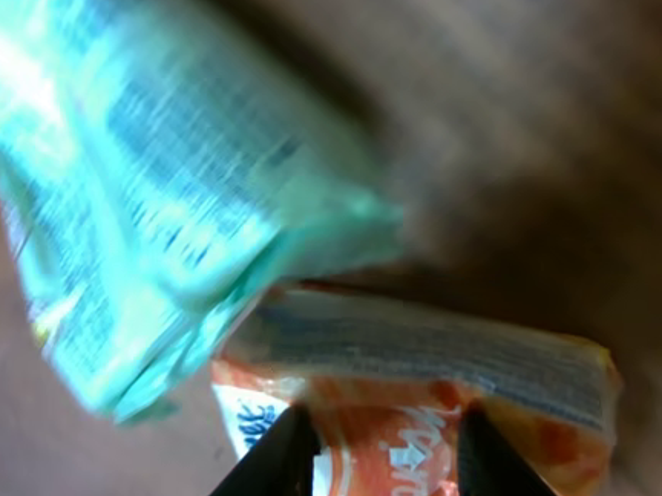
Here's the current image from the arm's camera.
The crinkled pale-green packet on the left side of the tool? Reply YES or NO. YES
